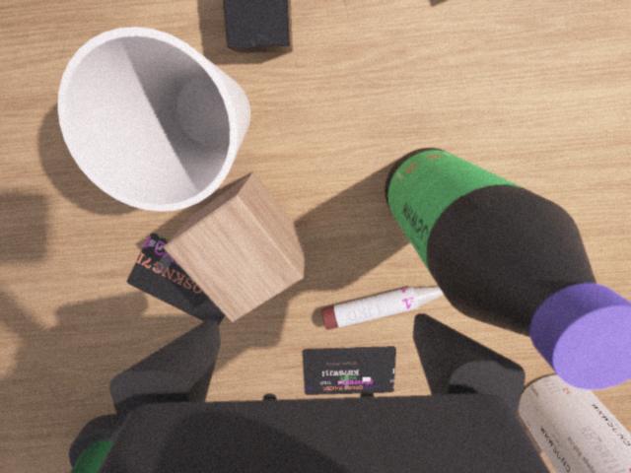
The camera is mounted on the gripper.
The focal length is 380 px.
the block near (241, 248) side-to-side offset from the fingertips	45 mm left
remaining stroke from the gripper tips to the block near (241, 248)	58 mm
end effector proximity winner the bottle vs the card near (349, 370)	The bottle
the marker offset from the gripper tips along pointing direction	109 mm
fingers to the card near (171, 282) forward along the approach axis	127 mm
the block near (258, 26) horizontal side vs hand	Left
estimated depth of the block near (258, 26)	216 mm
